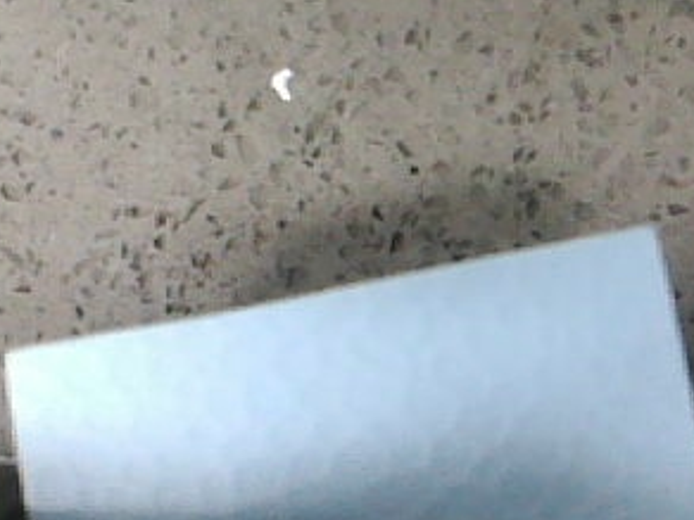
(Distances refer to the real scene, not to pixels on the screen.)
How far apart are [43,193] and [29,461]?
2.94 inches

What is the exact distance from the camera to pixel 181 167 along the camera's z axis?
0.559 ft

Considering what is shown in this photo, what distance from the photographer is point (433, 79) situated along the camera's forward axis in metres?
0.166

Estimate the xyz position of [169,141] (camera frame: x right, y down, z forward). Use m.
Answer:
(-0.026, -0.017, 0.171)

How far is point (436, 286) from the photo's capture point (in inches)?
4.03

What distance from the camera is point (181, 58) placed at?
0.172 meters

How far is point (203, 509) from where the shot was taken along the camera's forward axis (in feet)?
0.337

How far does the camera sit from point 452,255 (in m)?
0.163

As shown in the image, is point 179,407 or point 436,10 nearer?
point 179,407

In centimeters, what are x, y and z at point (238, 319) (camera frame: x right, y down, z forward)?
(-1.0, 0.5, 10.5)

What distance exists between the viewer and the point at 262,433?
103mm

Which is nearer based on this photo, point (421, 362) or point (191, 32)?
point (421, 362)

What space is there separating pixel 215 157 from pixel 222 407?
0.237ft

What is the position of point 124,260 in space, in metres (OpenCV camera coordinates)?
(-0.032, 0.000, 0.170)

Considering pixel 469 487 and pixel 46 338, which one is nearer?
pixel 469 487

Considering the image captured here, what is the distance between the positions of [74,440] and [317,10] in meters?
0.086

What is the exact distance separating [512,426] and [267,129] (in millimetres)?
81

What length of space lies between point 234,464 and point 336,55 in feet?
0.268

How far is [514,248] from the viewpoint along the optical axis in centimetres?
16.2

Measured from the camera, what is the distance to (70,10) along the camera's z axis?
6.93 inches
